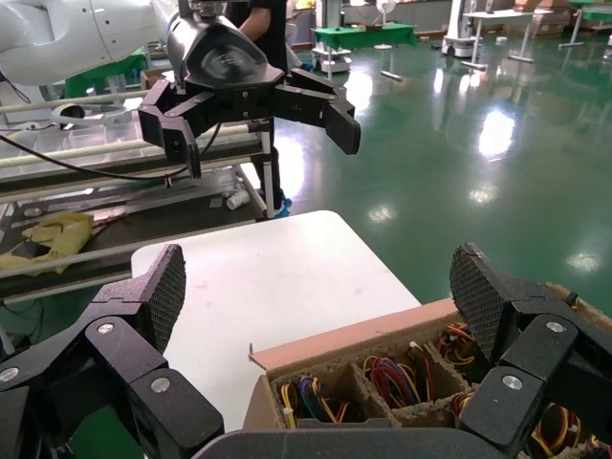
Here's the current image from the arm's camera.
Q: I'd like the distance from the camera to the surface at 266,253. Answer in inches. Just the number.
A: 40
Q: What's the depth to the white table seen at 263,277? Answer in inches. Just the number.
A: 37
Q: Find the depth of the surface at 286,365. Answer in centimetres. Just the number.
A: 42
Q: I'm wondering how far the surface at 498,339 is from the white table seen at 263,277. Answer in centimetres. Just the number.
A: 84
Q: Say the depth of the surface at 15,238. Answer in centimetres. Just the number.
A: 146
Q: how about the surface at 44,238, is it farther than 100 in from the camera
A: No
